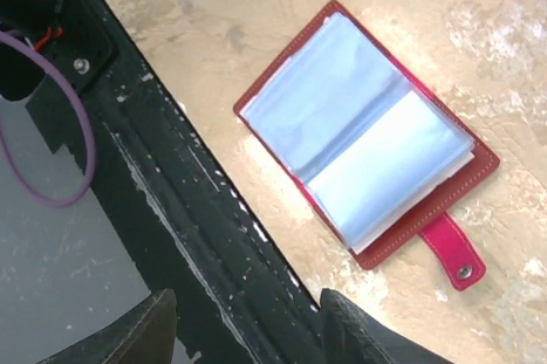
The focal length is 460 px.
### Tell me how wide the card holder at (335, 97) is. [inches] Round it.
4

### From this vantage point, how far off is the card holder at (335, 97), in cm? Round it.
30

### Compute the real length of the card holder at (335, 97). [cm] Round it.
16

